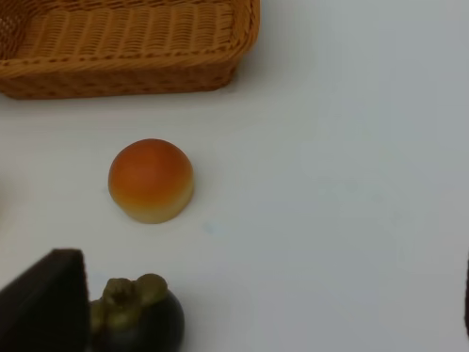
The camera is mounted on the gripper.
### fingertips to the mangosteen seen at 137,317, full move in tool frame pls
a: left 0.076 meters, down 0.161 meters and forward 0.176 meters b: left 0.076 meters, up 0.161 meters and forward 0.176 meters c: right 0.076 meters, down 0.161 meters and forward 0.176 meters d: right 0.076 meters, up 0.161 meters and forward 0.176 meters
a

